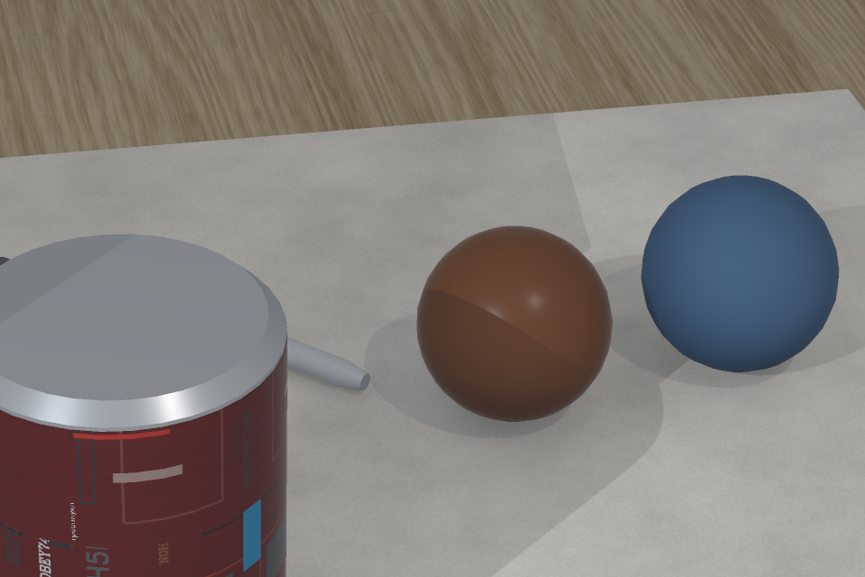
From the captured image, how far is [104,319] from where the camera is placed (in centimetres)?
57.3

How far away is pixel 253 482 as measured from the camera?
1.884ft

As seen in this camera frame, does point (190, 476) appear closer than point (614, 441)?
Yes

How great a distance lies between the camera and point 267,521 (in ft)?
1.922

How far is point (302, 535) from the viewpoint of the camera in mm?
690

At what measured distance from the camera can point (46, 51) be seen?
8.529ft

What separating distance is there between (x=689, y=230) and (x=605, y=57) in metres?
1.911

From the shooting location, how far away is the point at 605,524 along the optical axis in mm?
699

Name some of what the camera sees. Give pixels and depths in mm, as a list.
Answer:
- ball (514, 324): 702 mm

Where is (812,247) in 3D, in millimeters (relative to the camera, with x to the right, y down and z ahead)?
(105, -11, 733)

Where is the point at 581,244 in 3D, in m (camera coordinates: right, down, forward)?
(0.046, -0.013, 0.817)

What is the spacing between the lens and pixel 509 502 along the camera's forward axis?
2.314ft

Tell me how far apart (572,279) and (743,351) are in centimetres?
5.8

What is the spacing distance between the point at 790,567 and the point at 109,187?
26.7cm

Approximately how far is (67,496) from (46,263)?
61mm

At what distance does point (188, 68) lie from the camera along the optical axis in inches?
101.56

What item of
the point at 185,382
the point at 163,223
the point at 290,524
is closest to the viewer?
the point at 185,382

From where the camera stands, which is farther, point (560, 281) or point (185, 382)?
point (560, 281)
